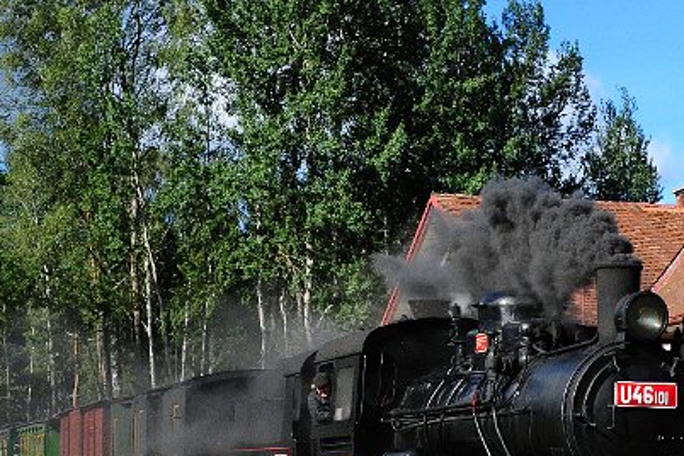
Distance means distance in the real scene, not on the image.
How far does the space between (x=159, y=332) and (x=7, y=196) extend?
605 cm

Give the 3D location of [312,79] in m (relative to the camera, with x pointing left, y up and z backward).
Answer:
(0.65, 3.38, -31.53)

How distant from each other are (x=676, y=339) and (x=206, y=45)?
74.4ft

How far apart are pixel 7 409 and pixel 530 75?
3031 centimetres

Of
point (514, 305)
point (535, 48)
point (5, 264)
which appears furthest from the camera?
point (5, 264)

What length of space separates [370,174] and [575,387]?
21740 mm

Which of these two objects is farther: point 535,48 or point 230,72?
point 535,48

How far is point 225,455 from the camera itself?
1772 centimetres

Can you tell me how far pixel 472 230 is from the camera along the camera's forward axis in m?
14.8

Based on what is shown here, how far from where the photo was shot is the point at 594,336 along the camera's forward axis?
1156cm

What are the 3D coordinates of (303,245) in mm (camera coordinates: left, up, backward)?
(847, -410, -31095)

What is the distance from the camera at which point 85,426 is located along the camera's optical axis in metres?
26.6

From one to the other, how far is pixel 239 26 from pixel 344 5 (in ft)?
8.22

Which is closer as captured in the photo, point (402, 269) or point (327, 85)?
point (402, 269)

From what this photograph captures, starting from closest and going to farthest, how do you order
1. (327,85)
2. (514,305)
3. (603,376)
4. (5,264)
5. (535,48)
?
1. (603,376)
2. (514,305)
3. (327,85)
4. (535,48)
5. (5,264)

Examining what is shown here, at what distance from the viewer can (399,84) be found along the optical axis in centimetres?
3385

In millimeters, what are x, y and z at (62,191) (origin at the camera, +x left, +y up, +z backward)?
(7732, 992, -39323)

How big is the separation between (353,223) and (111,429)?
318 inches

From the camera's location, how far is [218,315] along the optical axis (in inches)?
1972

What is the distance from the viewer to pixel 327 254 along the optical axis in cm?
3134

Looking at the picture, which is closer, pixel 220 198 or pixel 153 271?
pixel 220 198

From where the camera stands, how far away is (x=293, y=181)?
3106 centimetres

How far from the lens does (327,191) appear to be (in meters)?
30.6
